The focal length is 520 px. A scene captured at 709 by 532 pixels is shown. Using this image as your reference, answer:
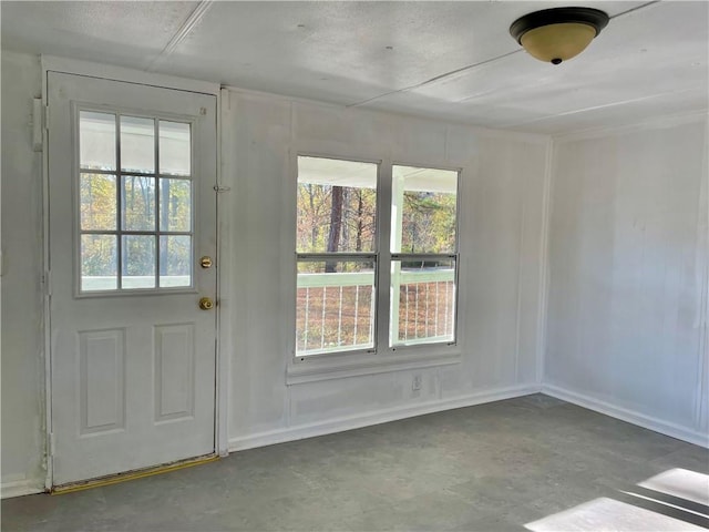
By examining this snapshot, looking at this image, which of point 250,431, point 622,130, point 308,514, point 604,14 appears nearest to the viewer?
point 604,14

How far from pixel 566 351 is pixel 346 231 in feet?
7.44

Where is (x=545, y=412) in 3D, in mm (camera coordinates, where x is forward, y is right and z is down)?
(4094, 1509, 1159)

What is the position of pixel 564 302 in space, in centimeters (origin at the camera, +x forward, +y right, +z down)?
(446, 181, 31)

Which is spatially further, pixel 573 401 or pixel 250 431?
pixel 573 401

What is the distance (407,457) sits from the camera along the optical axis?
127 inches

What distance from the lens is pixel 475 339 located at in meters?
4.25

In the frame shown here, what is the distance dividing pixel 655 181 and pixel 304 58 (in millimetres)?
2773

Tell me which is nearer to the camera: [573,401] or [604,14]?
[604,14]

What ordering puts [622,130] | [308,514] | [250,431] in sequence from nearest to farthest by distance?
[308,514] → [250,431] → [622,130]

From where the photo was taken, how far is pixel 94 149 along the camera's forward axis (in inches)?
108

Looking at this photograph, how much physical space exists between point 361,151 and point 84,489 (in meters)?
2.62

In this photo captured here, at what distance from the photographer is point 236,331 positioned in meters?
3.25

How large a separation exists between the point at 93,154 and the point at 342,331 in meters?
1.93

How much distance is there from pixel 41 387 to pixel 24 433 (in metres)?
0.25

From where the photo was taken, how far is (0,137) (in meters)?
2.56

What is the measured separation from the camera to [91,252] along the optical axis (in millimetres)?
2771

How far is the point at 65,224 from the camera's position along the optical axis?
2.69 m

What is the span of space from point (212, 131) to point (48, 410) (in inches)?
69.2

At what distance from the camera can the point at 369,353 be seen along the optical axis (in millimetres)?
3773

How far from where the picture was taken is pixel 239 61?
8.59 ft

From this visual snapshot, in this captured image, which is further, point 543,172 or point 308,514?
point 543,172

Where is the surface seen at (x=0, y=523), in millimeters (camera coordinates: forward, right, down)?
(2398, -1637, 1191)
